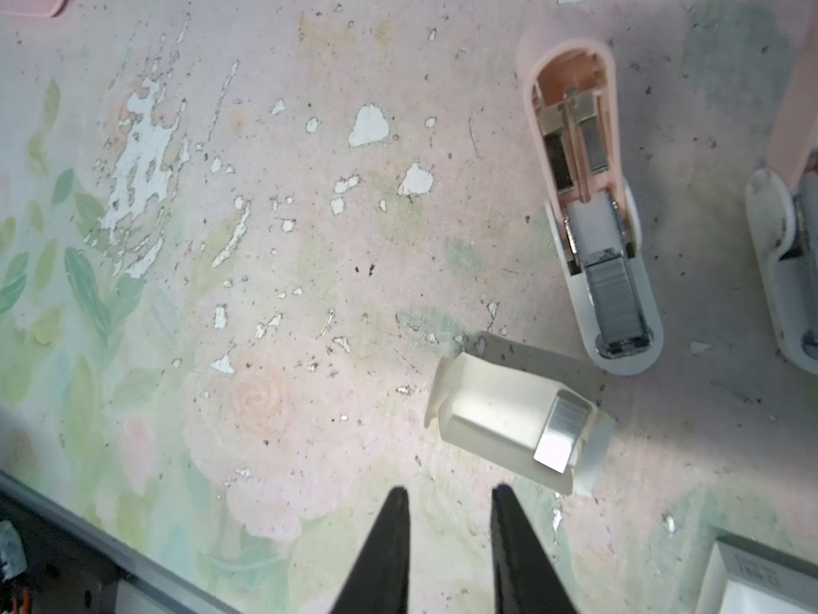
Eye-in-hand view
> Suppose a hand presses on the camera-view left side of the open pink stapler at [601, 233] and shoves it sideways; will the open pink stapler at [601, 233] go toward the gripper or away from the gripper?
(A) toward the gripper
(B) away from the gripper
B
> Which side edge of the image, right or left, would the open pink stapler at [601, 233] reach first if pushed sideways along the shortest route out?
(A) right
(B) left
A
